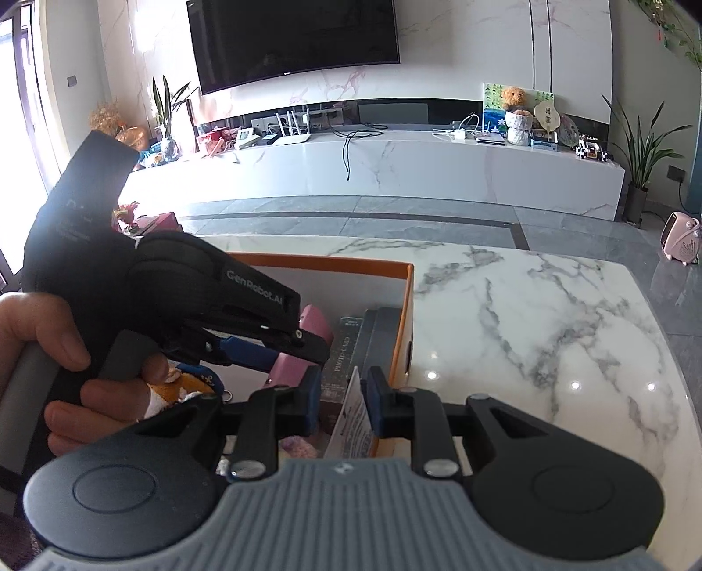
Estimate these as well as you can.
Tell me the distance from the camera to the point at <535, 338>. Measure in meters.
0.318 m

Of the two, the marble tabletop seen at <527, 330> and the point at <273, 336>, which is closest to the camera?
The point at <273, 336>

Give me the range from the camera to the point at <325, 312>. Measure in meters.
0.298 m

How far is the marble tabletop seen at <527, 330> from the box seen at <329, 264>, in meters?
0.237 m

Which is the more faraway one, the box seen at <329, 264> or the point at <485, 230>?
The point at <485, 230>

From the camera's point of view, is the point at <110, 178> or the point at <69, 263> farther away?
The point at <110, 178>

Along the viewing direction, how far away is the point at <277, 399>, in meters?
0.092 m

